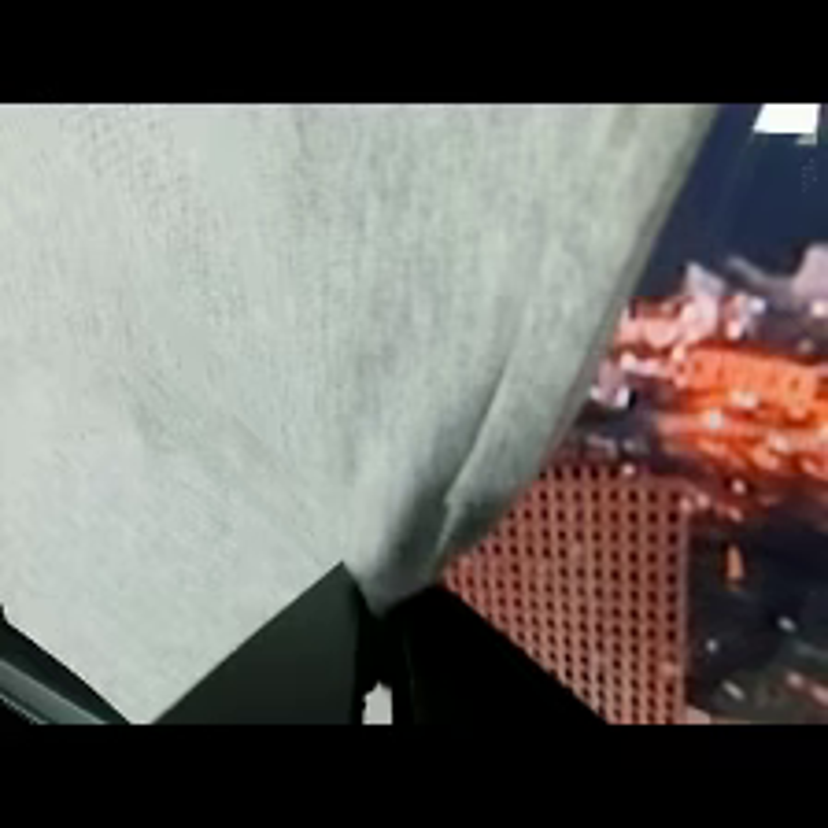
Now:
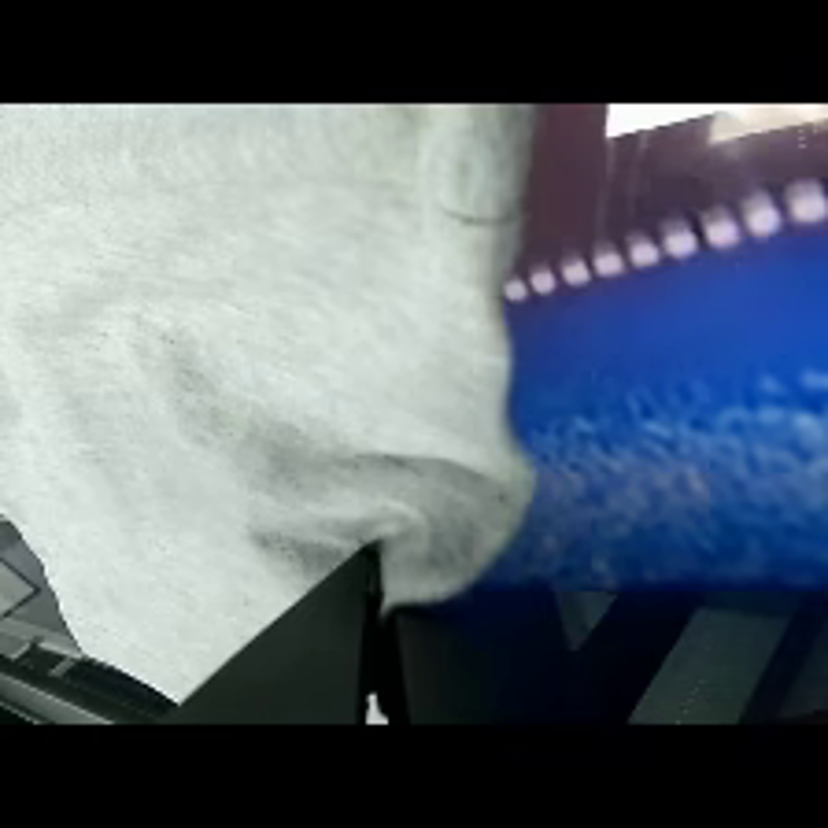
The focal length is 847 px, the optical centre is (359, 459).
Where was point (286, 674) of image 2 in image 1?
on the gripper
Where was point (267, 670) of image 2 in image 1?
on the gripper
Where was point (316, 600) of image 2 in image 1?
on the gripper
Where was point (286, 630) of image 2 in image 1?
on the gripper
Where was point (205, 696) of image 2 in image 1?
on the gripper
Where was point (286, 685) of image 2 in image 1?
on the gripper
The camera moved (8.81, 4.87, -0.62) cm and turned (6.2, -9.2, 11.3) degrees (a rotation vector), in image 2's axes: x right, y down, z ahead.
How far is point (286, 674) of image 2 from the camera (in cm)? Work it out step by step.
Match in image 1: it moves with the camera, so can't triangulate
Depth by eye ~ 13.7 cm
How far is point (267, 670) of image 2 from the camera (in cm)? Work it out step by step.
Match in image 1: it moves with the camera, so can't triangulate
Depth by eye ~ 13.8 cm
